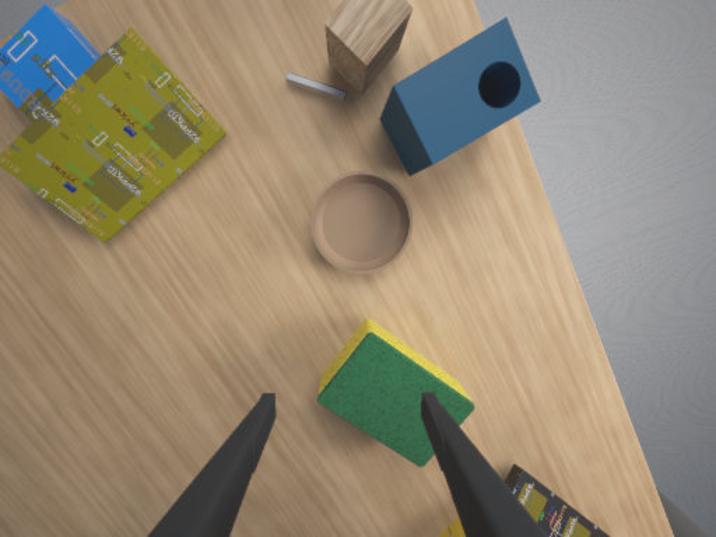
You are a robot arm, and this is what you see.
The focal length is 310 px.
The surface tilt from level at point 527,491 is 21 degrees.
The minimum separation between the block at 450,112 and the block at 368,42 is 21 millimetres.
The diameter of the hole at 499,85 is 24 millimetres.
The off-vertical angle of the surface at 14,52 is 90 degrees.
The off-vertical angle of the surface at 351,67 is 0 degrees.
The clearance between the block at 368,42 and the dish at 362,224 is 56 millimetres.
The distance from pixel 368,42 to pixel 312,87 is 57 millimetres.
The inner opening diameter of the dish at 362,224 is 73 millimetres.
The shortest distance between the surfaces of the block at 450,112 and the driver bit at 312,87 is 29 millimetres.
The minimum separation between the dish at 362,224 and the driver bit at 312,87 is 52 millimetres.
